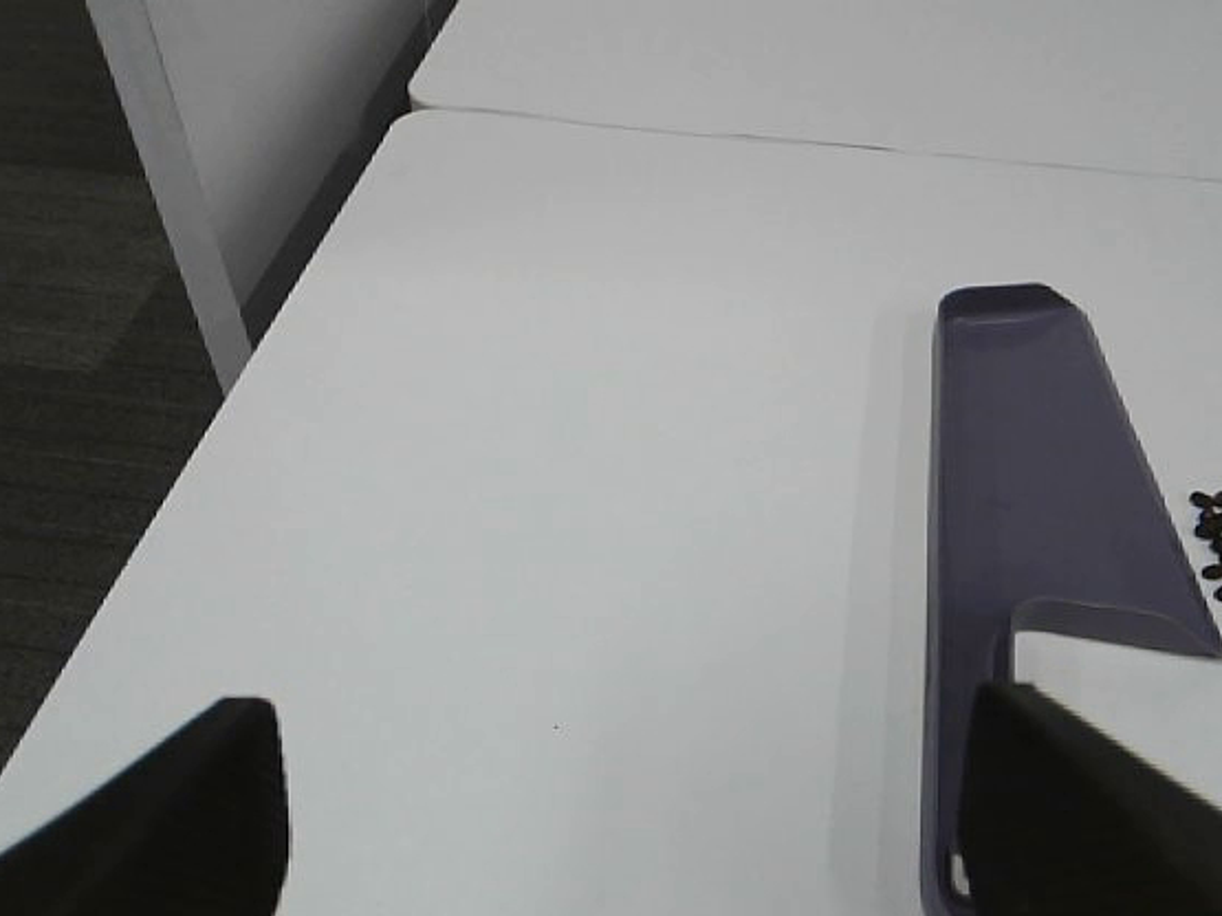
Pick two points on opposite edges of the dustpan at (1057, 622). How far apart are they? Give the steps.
Physical size: about 12.2 cm
Edge pixels: (928, 619), (1216, 627)
Size in pixels = sqrt((1216 - 928)^2 + (627 - 619)^2) = 288 px
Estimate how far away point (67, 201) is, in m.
1.842
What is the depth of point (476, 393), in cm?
54.6
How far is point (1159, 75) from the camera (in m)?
0.759
